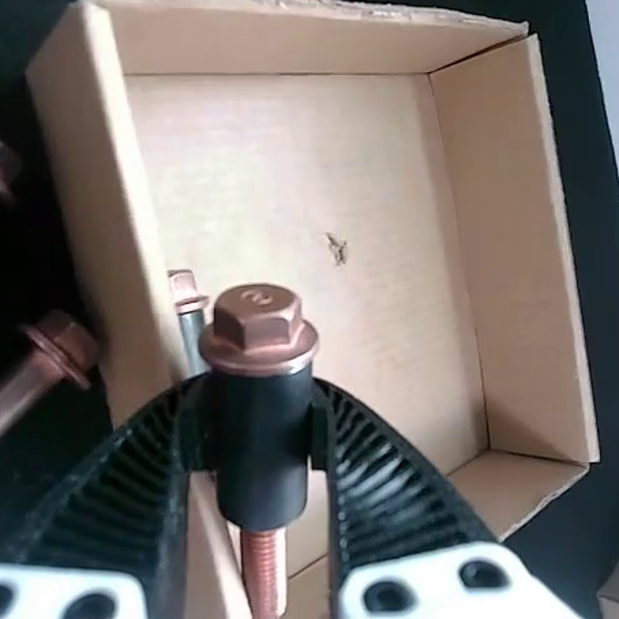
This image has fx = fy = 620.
(1) Would you mind estimating how wide the black sleeve is, in centimetres? No need to be exact. Return JSON.
Solution: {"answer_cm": 2}
(2) Is it the cardboard box or the black sleeve that's closer to the camera? Return JSON.
Solution: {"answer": "black sleeve"}
(3) please estimate depth for the copper bolt
(Unit: centimetres) No need to be exact. Return JSON.
Solution: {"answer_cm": 11}
